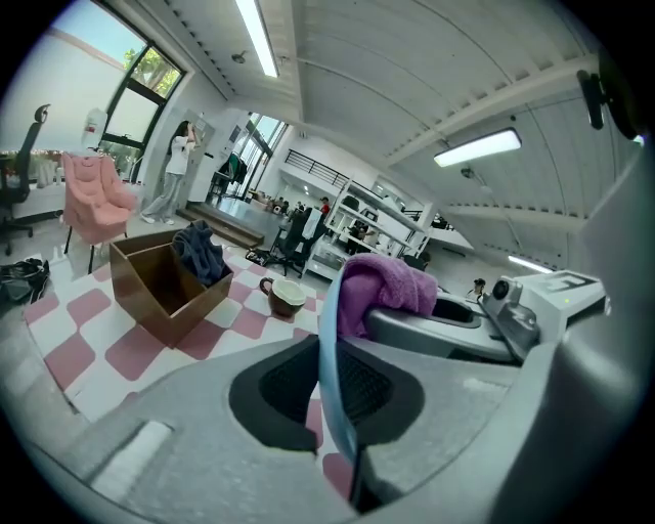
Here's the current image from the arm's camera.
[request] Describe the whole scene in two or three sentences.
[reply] A wide, round-edged view shows a bright room with a white ceiling, strip lights and tall windows, and a person standing near the wall on the left. On the floor is a pink and white checkered mat with a brown box holding dark blue cloth and a round cup-like object beside it. Grey gripper parts fill the foreground, with a purple fluffy cloth just beyond them and shelves and office chairs further back.
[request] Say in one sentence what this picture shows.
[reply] It is a fisheye view of a bright, open workspace, with the grey gripper in front and household items such as a box, a cup and cloths on and around a checkered mat.
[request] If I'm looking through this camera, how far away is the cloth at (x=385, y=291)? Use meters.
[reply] The camera is 0.10 m from the cloth at (x=385, y=291).
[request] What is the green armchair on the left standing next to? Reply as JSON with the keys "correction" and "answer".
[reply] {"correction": "The armchair on the left is pink, not green.", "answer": "It stands next to a black office chair."}
